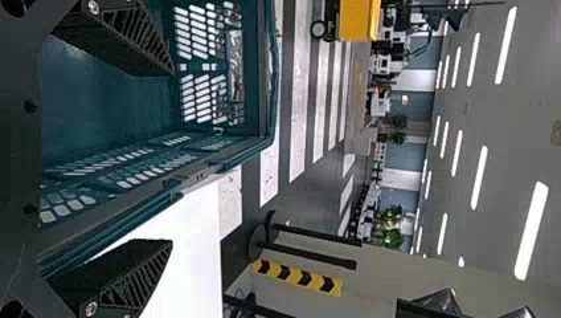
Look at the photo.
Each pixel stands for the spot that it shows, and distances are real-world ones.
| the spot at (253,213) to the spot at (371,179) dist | 39.0 feet. |
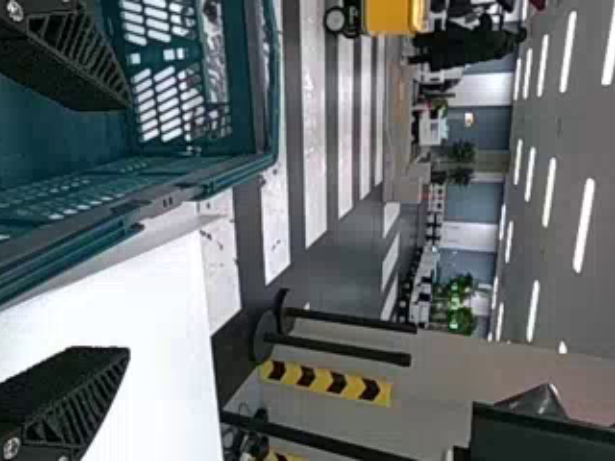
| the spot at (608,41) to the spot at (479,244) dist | 30.6 feet. |
